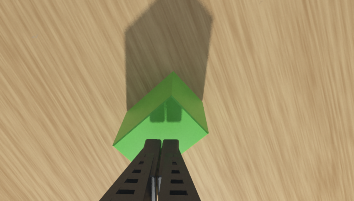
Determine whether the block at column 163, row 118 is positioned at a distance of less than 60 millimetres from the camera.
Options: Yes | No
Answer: No
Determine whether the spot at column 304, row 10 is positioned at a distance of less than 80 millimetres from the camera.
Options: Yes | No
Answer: No
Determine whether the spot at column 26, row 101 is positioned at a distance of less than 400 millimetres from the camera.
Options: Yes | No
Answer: Yes
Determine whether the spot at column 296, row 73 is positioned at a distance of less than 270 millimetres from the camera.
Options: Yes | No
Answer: Yes
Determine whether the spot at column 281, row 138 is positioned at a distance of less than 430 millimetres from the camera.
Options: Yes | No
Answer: Yes
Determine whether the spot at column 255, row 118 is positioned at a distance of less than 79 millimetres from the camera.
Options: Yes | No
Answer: No
